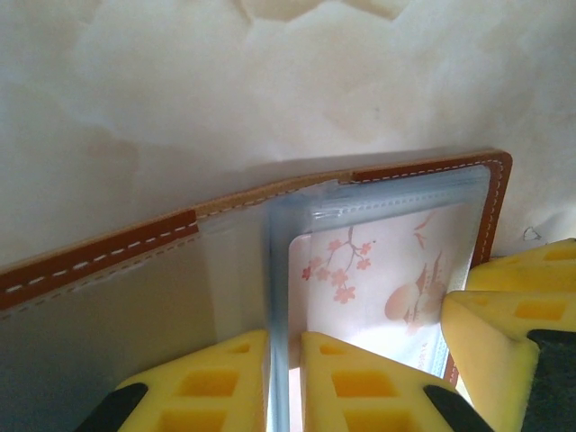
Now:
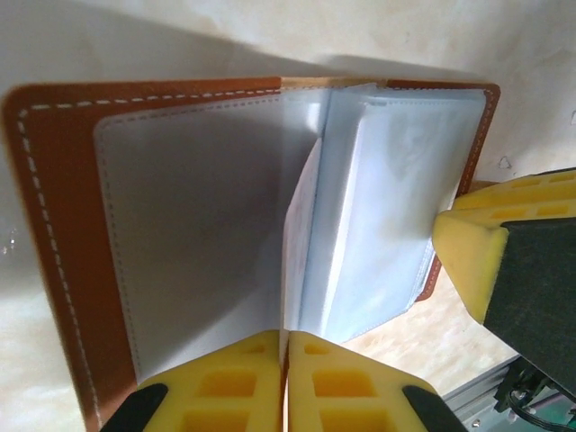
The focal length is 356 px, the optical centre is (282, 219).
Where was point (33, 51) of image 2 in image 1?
out of view
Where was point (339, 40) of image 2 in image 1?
[283, 129]
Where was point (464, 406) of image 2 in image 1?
out of view
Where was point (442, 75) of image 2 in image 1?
[431, 149]
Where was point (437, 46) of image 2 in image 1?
[420, 118]
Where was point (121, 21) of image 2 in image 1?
out of view
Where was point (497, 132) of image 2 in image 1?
[516, 202]
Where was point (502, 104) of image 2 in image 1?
[519, 171]
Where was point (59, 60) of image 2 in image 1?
out of view
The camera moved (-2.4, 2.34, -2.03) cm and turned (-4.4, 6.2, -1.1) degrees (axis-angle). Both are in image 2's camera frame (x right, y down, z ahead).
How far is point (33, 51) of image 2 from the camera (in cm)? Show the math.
Same point in image 1: out of view, so can't triangulate
Estimated depth ≈ 7.0 cm
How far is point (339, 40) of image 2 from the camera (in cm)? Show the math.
Same point in image 1: (283, 129)
Lens distortion: small
With the camera's turn undone = (283, 129) rotated by (4.4, -6.2, 1.1) degrees = (246, 98)
Disparity in x = 246 − 339 = -93 px
Pixels from centre = 246 − 282 = -36 px
Depth = (focal length × move right − pixels from centre × move ahead) ÷ disparity = (356 × (-2.4) − (-36) × (-2.03)) ÷ (-93) = (-854.4 − 73.08) ÷ (-93) = -927.48 ÷ (-93) = 10.0 cm
